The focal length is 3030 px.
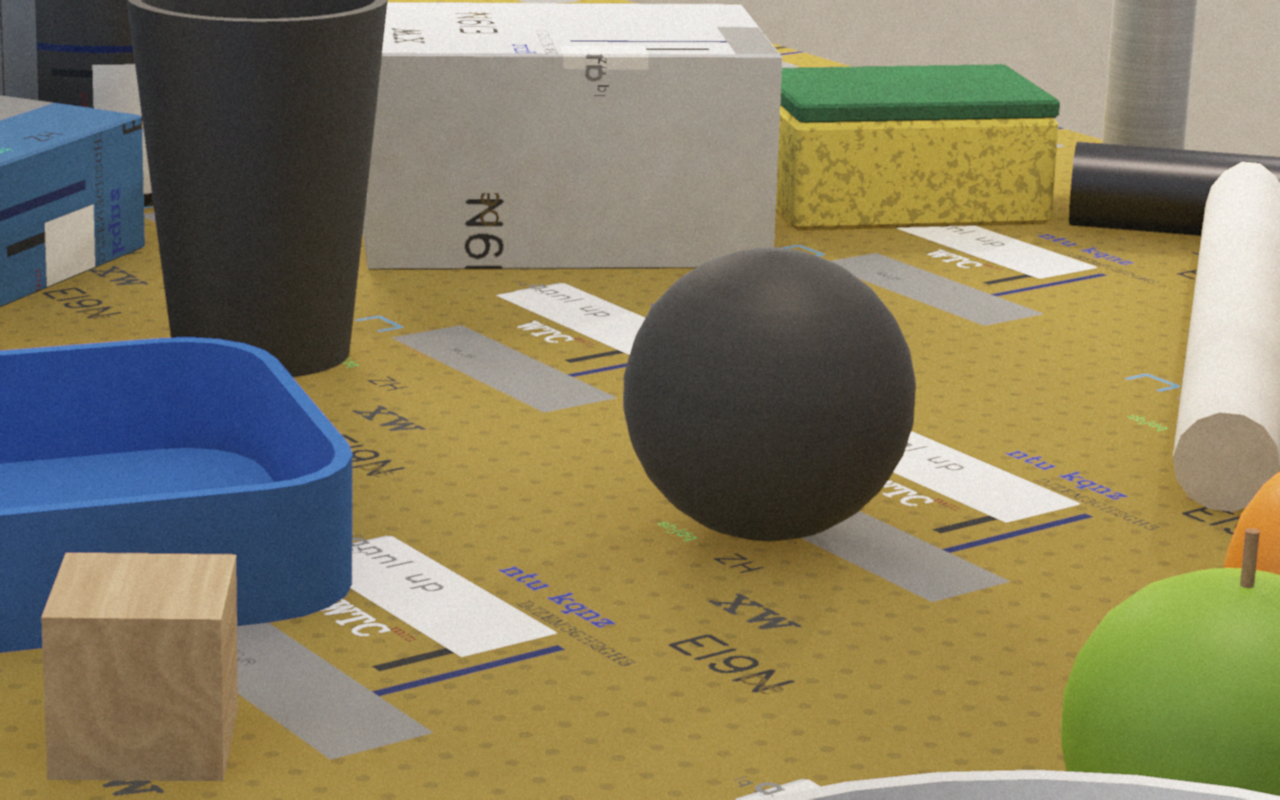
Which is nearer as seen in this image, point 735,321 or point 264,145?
point 735,321

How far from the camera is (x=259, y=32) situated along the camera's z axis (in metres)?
0.759

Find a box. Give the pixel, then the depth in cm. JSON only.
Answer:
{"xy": [571, 137], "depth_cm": 89.4}

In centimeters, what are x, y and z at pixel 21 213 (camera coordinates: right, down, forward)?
(-17.4, -5.2, 85.4)

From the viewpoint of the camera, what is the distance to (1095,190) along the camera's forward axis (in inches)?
37.70

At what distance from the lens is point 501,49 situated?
88.9 cm

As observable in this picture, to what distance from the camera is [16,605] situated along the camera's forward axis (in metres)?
0.620

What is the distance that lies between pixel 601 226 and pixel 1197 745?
1.392 feet

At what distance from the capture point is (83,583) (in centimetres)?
57.2

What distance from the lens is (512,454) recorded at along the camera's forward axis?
74.8 centimetres

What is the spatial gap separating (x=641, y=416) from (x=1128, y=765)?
190 millimetres

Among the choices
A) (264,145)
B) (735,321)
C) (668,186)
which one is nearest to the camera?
(735,321)

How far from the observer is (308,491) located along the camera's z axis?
25.09 inches

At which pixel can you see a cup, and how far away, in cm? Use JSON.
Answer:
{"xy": [260, 165], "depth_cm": 77.4}

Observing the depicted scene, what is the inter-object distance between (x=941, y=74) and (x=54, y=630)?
50.4cm

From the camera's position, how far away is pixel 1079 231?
967mm

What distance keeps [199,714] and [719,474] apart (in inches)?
5.84

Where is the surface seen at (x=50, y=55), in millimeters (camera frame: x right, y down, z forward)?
(-182, -106, 938)

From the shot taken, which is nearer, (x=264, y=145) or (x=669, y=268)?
(x=264, y=145)
